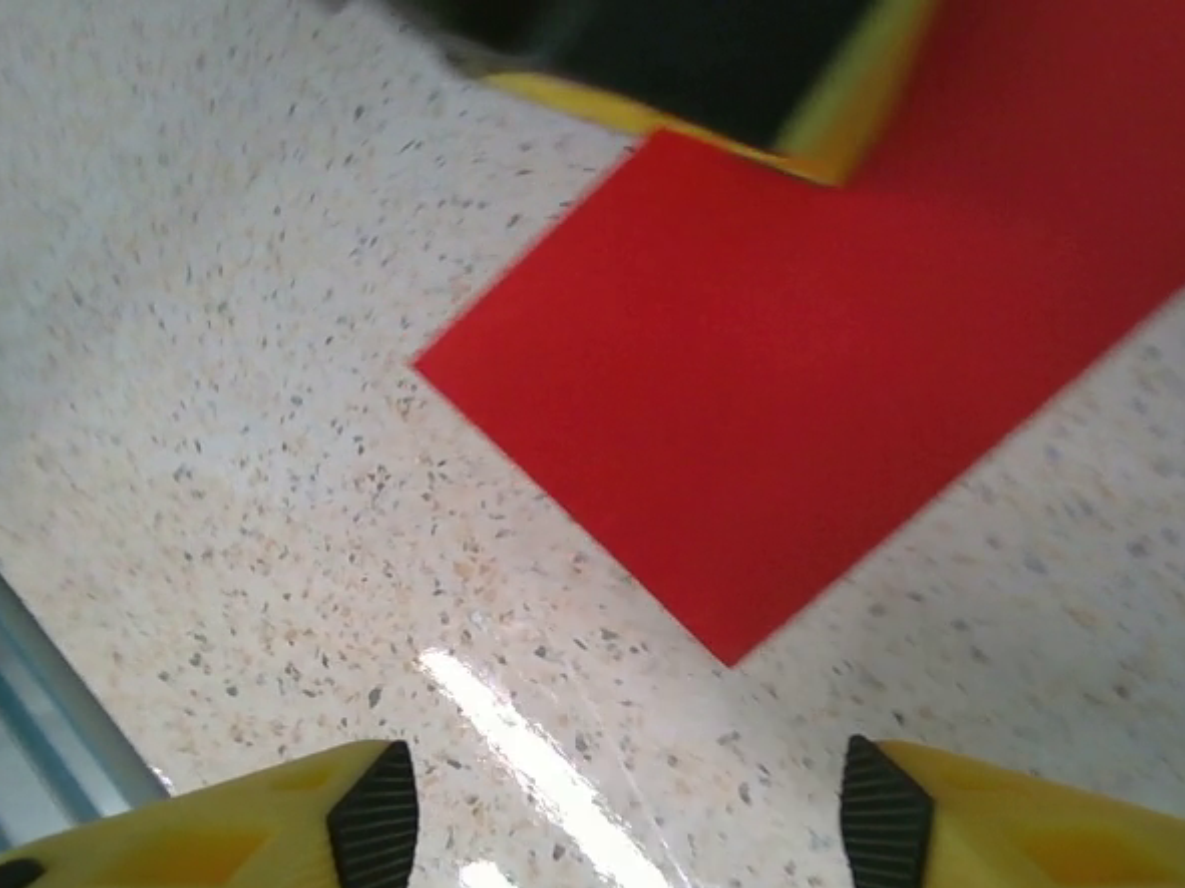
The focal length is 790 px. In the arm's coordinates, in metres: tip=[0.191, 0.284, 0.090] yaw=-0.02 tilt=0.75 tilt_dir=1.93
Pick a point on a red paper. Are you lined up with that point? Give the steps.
Red paper: at (680, 341)
Where the gripper would land if lowered straight down: (754, 729)
Gap right in the picture ≈ -0.001 m
Gap up in the picture ≈ 0.069 m
Picture right, in the arm's axes = (cos(yaw), sin(yaw)) = (cos(-0.02), sin(-0.02)) = (1.000, -0.020)
Picture up, in the arm's axes = (-sin(yaw), cos(yaw)) = (0.020, 1.000)
Move = gap right · picture right + gap up · picture up = -0.001 · (1.000, -0.020) + 0.069 · (0.020, 1.000) = (0.000, 0.069) m
Goal = tip + move = (0.191, 0.284) + (0.000, 0.069) = (0.191, 0.353) m
Distance to move = √(0.000² + 0.069²) = 0.069 m
Lined up (within 0.02 m)? 0.069 ≥ 0.02, so no
